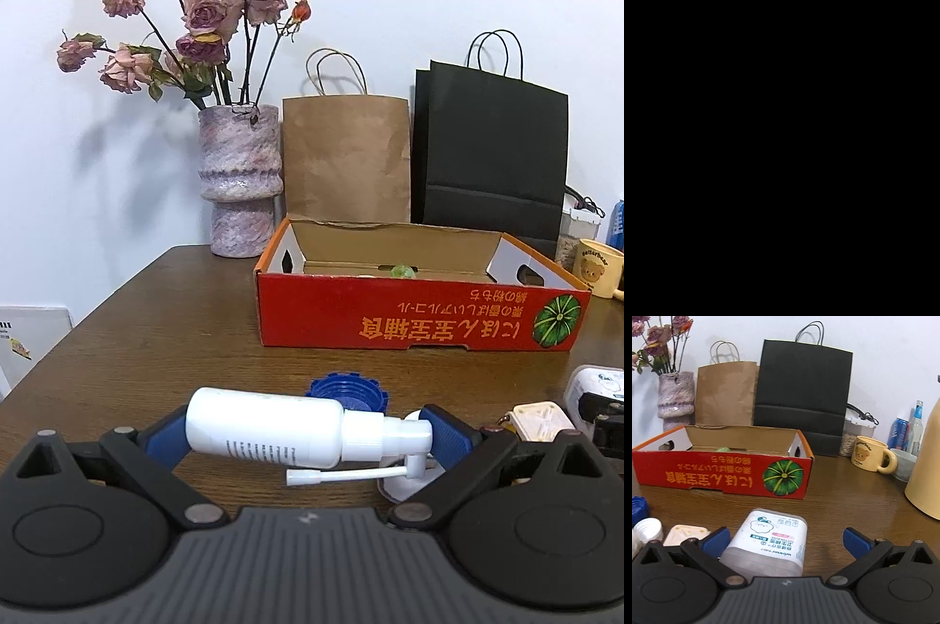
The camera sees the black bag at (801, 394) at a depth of 44.9 centimeters.
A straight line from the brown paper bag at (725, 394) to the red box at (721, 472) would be 34.2 centimeters long.
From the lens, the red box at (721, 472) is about 25.2 centimeters away.
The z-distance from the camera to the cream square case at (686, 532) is 14.0 centimeters.
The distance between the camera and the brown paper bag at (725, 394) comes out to 48.3 centimeters.
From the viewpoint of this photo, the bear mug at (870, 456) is 42.8 centimeters away.
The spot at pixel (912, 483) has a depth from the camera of 30.7 centimeters.
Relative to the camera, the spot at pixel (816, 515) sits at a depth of 24.5 centimeters.
